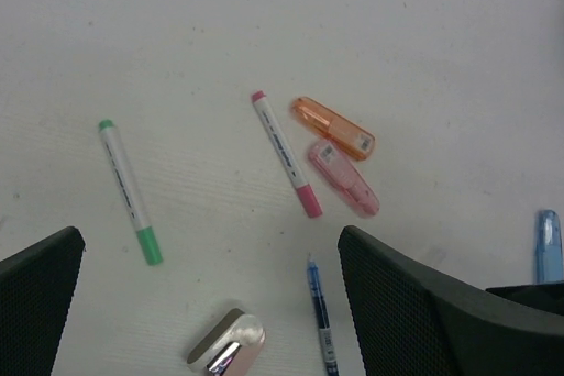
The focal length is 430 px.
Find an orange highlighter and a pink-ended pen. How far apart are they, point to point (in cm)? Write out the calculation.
Orange highlighter: at (355, 141), depth ~ 39.1 cm
Pink-ended pen: at (303, 191), depth ~ 38.1 cm
Offset across the image ~ 6.7 cm
Depth offset = 39.1 - 38.1 = 1.0 cm
Straight-line distance = sqrt(offset across the image**2 + depth offset**2) = sqrt(6.7**2 + 1.0**2) = 6.8 cm
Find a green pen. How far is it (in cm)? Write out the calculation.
Position in the image: (132, 199)
Edge pixels: (104, 120), (156, 263)
Size in pixels = sqrt((156 - 104)**2 + (263 - 120)**2) = 152 px
True size ~ 12.3 cm
Depth = focal length * true size / size in pixels = 430 * 12.3 / 152 = 34.8 cm
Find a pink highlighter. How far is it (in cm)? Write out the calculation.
Position in the image: (335, 166)
Edge pixels: (314, 143), (376, 212)
Size in pixels = sqrt((376 - 314)**2 + (212 - 143)**2) = 93 px
True size ~ 8.5 cm
Depth = focal length * true size / size in pixels = 430 * 8.5 / 93 = 39.3 cm
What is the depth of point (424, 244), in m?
0.413
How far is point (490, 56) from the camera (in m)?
0.458
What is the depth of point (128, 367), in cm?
33.5
